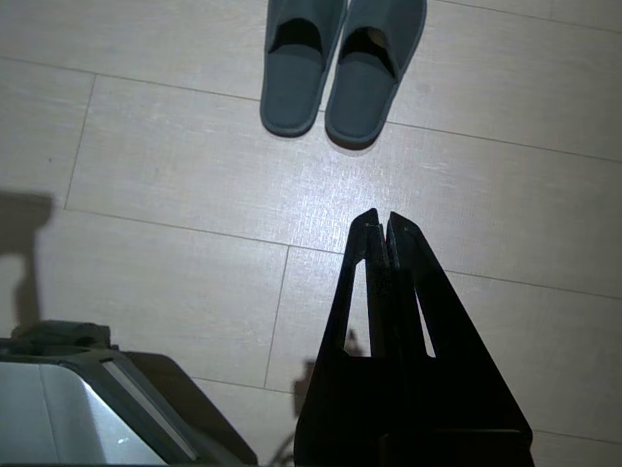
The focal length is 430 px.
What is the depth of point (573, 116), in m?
0.622
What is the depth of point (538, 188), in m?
0.613
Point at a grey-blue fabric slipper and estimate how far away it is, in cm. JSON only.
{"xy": [303, 20], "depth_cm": 56.1}
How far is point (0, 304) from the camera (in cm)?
57.2
